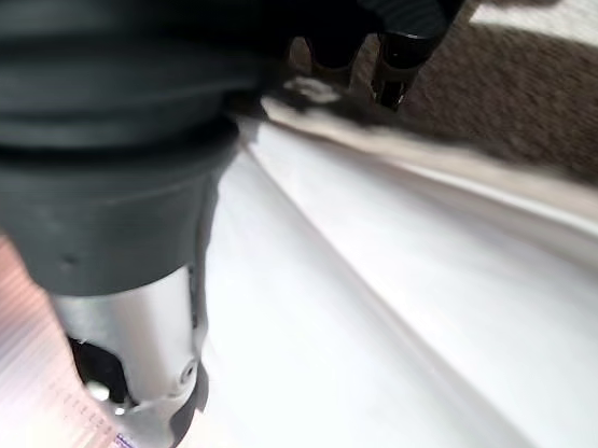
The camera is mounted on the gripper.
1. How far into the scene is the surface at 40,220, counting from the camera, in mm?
around 72 mm
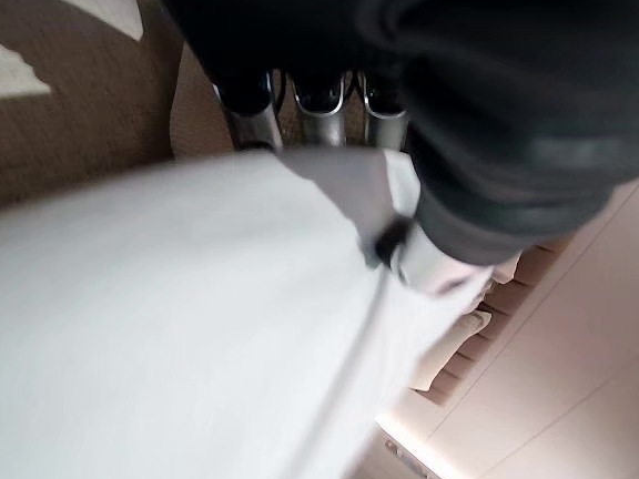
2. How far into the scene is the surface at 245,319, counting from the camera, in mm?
around 95 mm
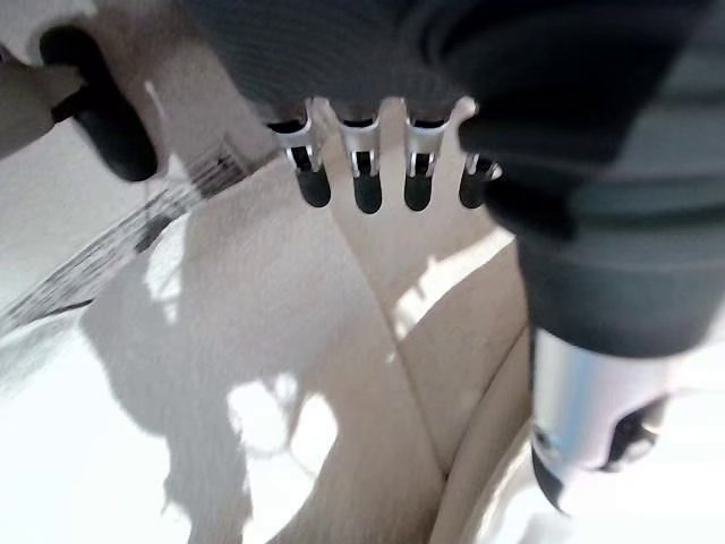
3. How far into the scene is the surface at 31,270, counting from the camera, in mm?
around 544 mm
